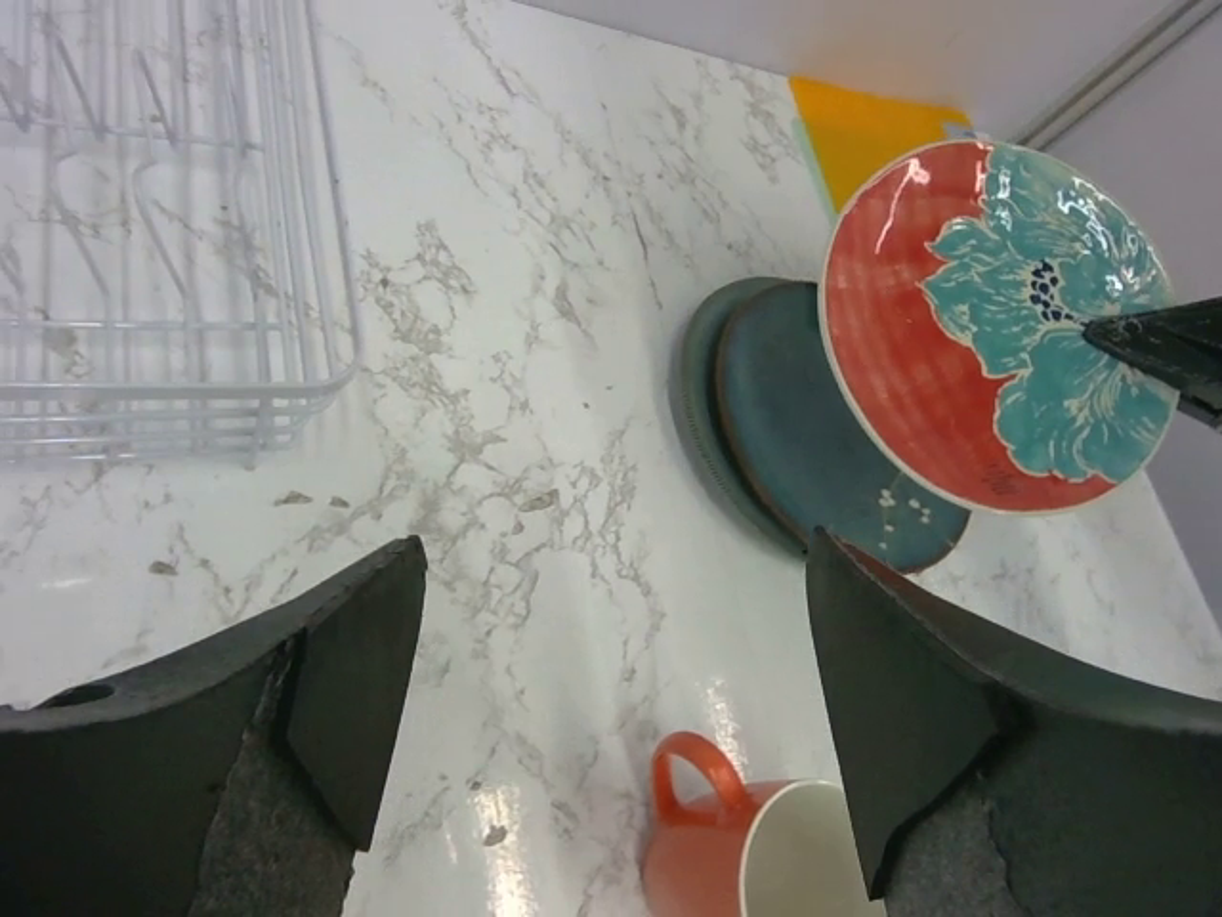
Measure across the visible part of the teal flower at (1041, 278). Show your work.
True size ≈ 18.3 cm
Endpoints: (987, 176), (1141, 464)
Apparent size = sqrt((1141 - 987)^2 + (464 - 176)^2) = 327 px
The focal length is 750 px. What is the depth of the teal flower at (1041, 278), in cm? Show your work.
Depth = focal length * true size / apparent size = 750 * 18.3 / 327 = 42.0 cm
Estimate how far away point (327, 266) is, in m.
0.41
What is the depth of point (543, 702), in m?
0.37
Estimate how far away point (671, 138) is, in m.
0.59
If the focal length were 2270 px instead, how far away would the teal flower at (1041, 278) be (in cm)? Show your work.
Depth = focal length * true size / apparent size = 2270 * 18.3 / 327 = 127.0 cm
